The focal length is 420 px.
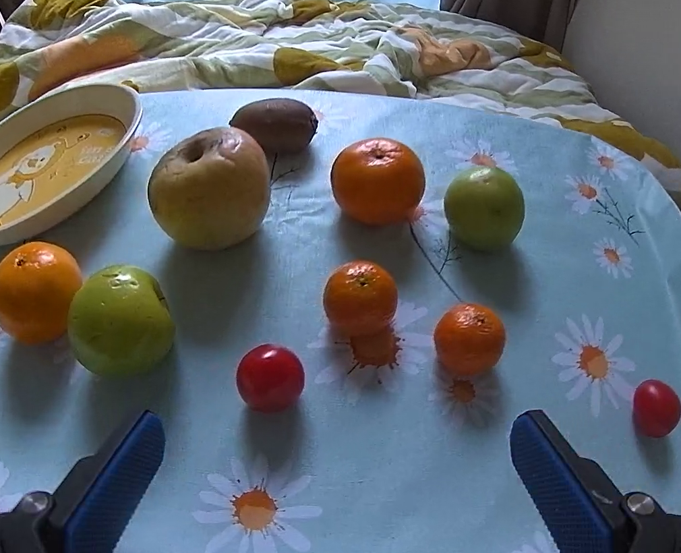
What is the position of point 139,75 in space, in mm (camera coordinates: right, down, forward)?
(-385, -394, 667)

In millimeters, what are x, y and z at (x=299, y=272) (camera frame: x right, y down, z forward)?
(-23, -3, 237)

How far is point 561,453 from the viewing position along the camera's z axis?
0.079 m

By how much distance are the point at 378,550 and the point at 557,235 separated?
23.9 centimetres

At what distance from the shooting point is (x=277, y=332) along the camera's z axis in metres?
0.212

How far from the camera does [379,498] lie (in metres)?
0.163

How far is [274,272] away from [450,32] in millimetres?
1081

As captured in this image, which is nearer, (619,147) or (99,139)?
(99,139)

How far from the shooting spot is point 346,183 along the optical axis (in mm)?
239

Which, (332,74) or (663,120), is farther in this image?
(663,120)

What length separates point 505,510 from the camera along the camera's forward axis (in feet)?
0.523

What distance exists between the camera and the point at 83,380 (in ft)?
0.608

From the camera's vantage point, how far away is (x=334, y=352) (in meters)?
0.207

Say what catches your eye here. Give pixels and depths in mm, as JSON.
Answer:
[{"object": "plate", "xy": [40, 165], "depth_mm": 284}, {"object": "cherry tomato", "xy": [270, 377], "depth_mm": 170}, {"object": "large yellow apple", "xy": [209, 189], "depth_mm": 197}, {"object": "table", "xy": [401, 539], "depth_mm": 151}, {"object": "green apple", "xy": [121, 322], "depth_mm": 159}, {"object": "kiwi", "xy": [274, 126], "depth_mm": 281}]

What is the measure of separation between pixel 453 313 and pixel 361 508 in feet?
0.331

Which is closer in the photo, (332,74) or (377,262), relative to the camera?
(377,262)

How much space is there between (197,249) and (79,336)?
0.088m

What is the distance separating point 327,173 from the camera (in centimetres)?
29.2
